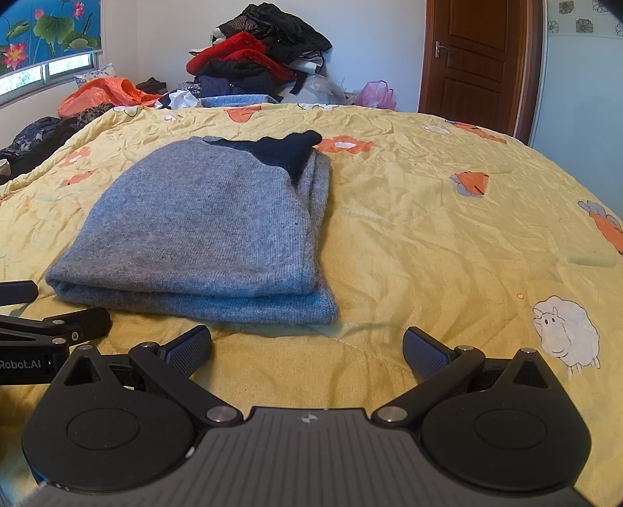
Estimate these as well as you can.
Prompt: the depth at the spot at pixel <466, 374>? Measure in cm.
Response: Around 6.9 cm.

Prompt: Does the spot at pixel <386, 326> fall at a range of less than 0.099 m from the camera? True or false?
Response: False.

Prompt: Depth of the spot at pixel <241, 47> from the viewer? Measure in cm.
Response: Around 134.5 cm.

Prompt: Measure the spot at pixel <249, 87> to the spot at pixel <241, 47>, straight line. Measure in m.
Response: Around 0.282 m.

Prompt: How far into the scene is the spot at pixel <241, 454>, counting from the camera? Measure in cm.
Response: Around 4.5 cm.

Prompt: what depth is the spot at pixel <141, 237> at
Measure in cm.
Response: Around 18.4 cm.

